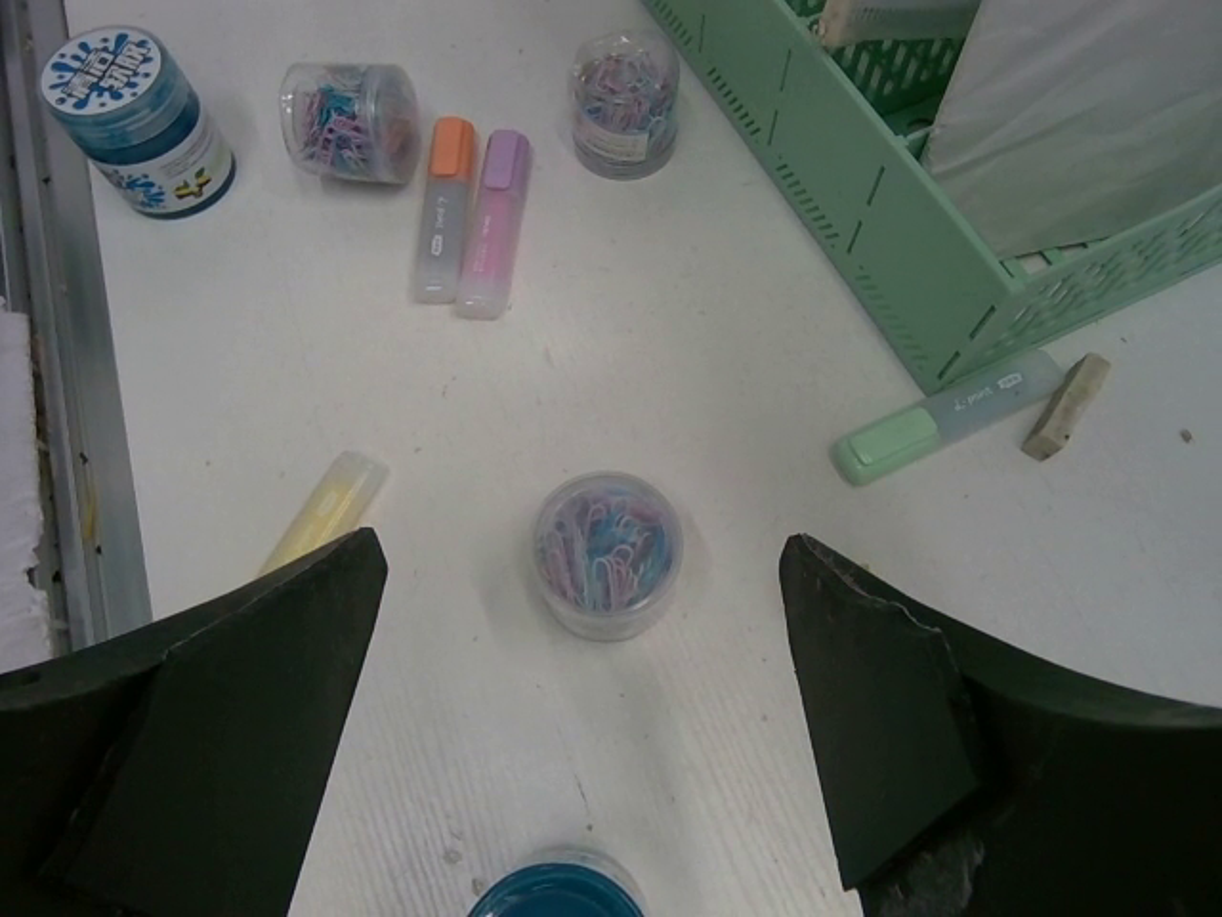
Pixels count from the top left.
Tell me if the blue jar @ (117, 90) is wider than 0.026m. Yes
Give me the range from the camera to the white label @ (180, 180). 0.396m, roughly.
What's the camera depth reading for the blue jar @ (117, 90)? Roughly 0.359m.
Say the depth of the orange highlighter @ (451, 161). That's 0.406m.
